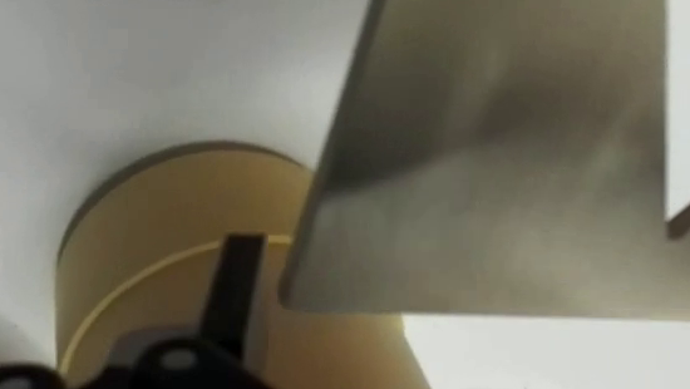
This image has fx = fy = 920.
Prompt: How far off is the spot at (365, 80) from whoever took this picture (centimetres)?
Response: 11.5

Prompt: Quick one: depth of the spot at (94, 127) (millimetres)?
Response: 249

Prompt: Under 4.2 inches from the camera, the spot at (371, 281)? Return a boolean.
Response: False

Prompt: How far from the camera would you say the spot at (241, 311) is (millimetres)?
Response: 130

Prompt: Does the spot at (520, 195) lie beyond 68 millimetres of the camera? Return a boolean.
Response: True

